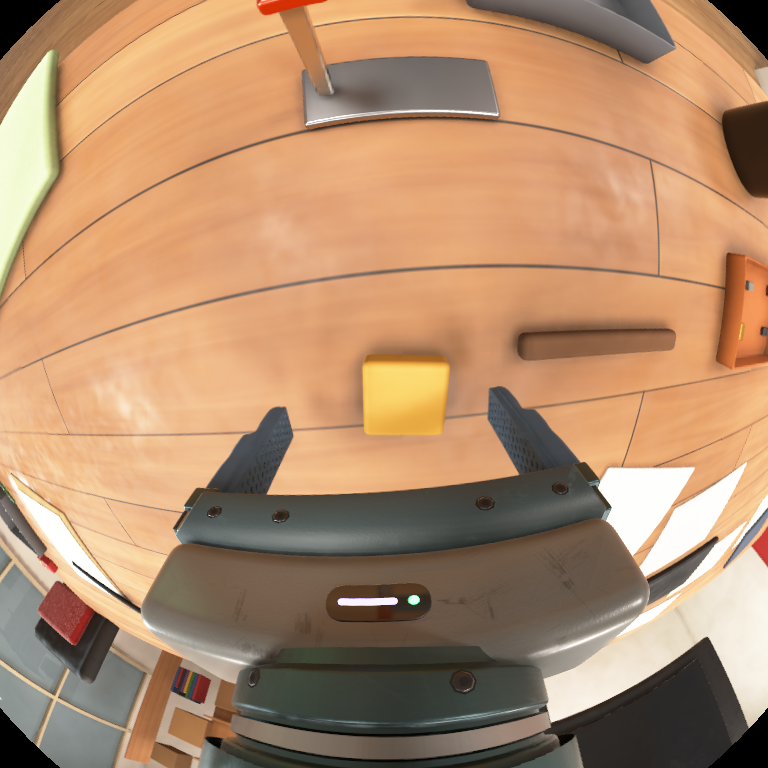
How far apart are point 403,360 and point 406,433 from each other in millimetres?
48

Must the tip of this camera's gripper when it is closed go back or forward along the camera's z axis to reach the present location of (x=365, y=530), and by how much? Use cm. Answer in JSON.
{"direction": "back", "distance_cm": 10.0}

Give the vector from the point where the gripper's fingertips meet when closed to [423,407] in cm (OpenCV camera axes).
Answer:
(2.2, -0.2, 2.0)

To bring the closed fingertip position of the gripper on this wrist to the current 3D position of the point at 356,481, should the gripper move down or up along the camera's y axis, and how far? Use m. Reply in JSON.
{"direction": "down", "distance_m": 0.061}

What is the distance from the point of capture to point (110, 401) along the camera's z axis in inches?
8.21

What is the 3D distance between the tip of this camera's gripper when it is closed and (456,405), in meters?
0.06

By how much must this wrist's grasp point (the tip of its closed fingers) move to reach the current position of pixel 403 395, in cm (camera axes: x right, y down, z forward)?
(1.0, -0.9, 1.7)

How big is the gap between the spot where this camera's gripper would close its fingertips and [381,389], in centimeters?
2.1

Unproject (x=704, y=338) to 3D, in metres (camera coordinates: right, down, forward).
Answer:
(0.321, -0.046, 0.178)

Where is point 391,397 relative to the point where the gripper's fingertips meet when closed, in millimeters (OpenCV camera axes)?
(2, -8, 18)

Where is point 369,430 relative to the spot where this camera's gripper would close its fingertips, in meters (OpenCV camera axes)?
(-0.011, 0.013, 0.027)

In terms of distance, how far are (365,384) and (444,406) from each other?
1.98 inches

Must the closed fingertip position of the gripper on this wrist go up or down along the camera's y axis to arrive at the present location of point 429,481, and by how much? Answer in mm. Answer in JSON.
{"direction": "down", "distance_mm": 62}

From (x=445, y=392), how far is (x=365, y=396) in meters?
0.05

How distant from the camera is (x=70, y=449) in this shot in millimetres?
238

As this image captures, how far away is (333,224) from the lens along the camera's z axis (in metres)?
0.16

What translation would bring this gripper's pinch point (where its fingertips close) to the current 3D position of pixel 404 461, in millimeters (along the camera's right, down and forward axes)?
(13, 42, 60)

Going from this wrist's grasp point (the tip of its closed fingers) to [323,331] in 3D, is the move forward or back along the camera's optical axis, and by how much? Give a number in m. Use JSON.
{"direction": "forward", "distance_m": 0.023}

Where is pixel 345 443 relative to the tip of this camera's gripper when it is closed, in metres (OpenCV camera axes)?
(-0.030, 0.027, 0.054)

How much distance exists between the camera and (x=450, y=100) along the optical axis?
0.12 m
